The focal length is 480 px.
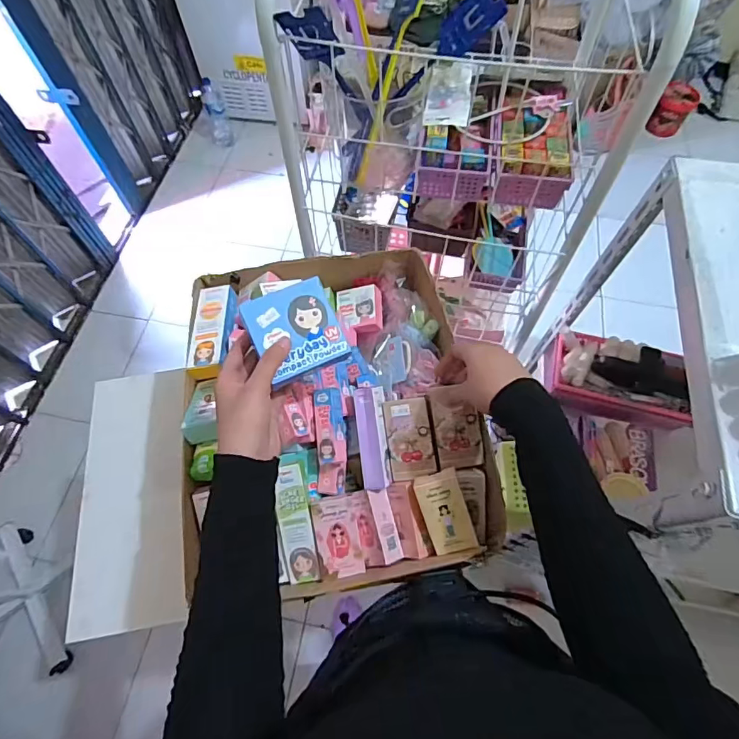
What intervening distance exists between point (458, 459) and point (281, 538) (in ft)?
0.709

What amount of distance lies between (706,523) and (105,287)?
1.851 m

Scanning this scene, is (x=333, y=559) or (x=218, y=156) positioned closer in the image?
(x=333, y=559)

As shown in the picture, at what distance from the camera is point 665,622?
1.263 ft

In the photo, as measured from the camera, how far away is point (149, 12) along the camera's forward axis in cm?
168.6

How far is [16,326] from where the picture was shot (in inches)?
57.61

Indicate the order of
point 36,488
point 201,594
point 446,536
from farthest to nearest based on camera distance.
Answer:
point 36,488 → point 446,536 → point 201,594

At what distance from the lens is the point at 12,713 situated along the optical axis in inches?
47.77

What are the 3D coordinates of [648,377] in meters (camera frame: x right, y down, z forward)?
(0.464, 0.010, 0.812)

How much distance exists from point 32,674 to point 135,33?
2013mm

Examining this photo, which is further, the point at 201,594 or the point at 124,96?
the point at 124,96

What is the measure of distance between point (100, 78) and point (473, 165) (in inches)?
60.38

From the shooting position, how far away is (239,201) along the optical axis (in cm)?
197.2

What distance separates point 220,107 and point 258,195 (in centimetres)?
37.4

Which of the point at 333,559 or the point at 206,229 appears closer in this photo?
the point at 333,559

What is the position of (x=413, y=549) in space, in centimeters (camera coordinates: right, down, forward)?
(4.7, 19.5, 54.7)

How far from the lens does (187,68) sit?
1969 mm

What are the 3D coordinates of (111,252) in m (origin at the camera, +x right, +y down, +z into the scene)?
(-0.966, -0.439, 1.750)

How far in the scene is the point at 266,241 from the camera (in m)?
1.867

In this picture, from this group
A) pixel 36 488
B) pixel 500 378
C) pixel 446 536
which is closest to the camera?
pixel 500 378

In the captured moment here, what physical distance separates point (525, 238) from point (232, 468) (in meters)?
0.834

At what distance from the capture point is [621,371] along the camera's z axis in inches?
32.87

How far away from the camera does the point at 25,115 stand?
6.864ft
